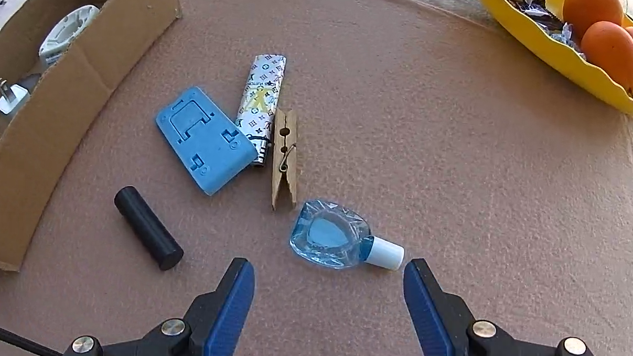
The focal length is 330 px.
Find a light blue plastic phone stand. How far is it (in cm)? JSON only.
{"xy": [203, 140], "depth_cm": 17.3}
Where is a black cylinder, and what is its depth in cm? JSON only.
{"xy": [148, 229], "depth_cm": 15.1}
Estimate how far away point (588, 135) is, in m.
0.207
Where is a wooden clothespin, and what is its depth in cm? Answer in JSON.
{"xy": [286, 161], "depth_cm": 17.2}
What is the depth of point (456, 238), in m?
0.170
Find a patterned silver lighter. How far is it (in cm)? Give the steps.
Location: (261, 100)
Edge pixels: (239, 105), (276, 111)
Apparent size = √((276 − 239)² + (111 − 105)²) = 37 px
True size ≈ 2.3 cm
Distance from the camera = focal length × true size ÷ apparent size = 330 × 2.3 ÷ 37 = 20.5 cm
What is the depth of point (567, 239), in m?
0.172
